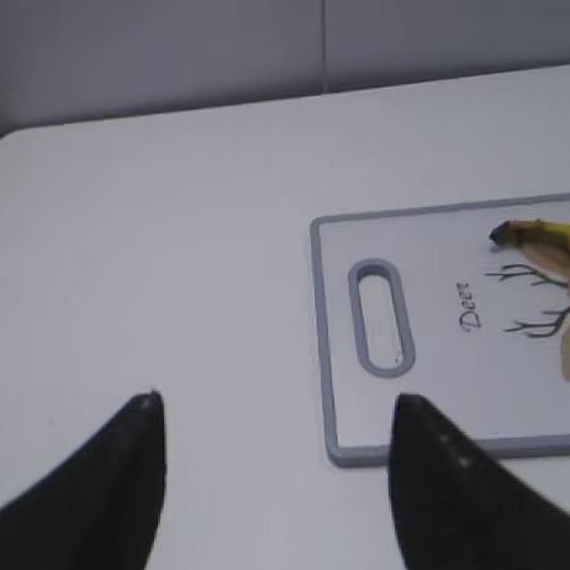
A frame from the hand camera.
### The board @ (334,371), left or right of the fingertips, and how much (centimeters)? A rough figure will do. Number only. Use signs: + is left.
-5

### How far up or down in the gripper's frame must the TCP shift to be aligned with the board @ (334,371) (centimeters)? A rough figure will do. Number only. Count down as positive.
14

